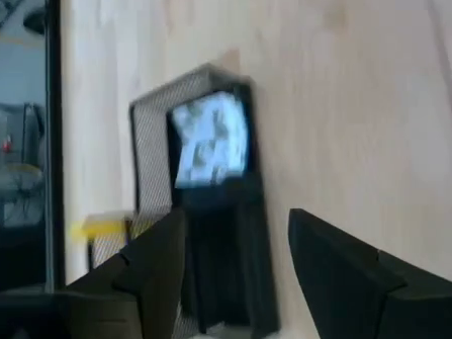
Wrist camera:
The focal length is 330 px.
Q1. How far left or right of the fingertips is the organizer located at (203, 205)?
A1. Left 0.4 inches.

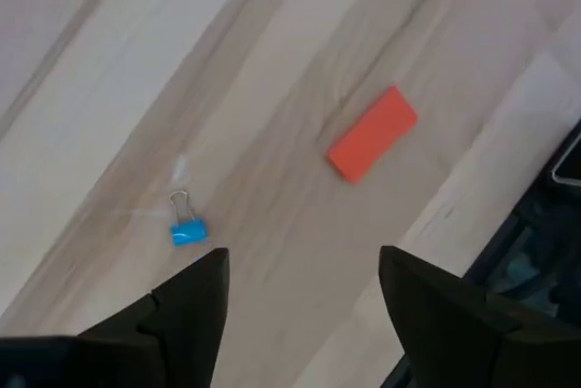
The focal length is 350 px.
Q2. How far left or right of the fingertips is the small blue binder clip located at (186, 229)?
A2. Left 1.9 inches.

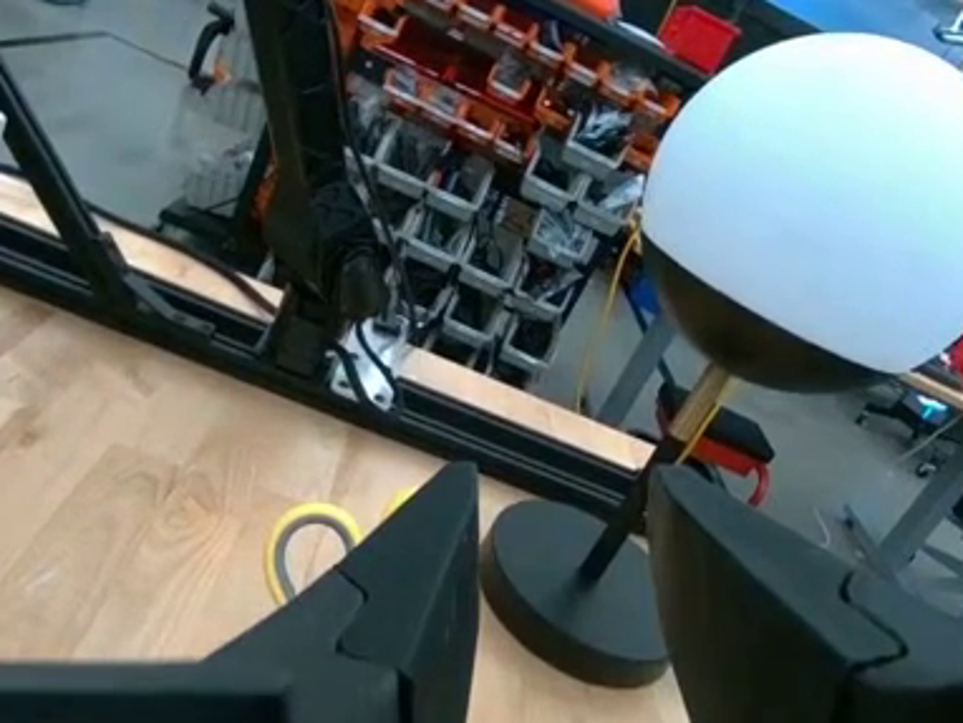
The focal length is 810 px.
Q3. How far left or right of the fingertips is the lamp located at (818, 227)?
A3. Right 6.1 inches.

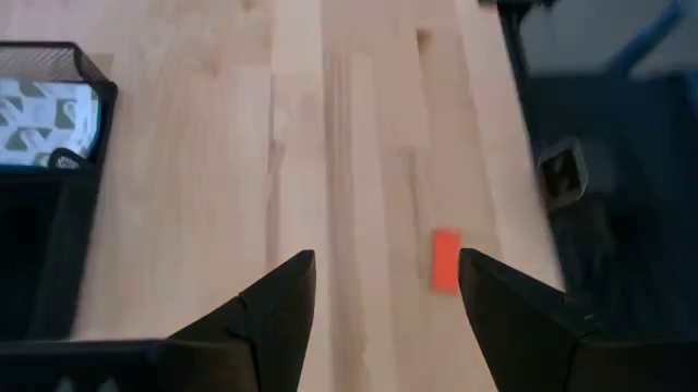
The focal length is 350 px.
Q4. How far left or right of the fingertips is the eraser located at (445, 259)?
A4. Right 2.4 inches.

